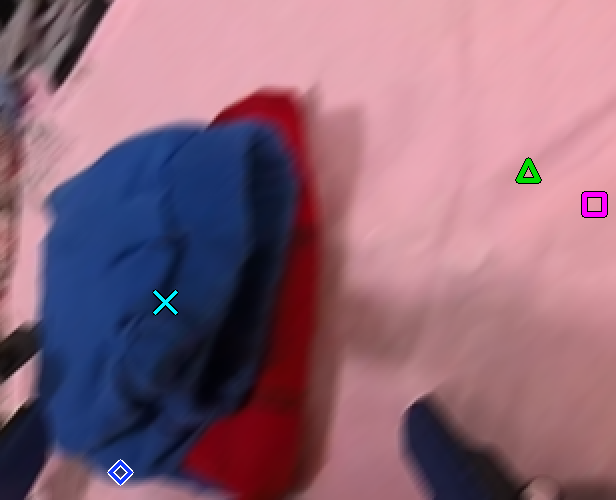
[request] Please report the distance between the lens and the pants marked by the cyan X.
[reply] 143 mm
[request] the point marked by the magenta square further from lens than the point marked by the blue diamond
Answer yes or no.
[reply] no
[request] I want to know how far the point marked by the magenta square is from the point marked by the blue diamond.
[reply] 216 mm
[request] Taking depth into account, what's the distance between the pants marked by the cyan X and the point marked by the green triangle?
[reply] 126 mm
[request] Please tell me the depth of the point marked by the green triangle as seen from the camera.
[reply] 117 mm
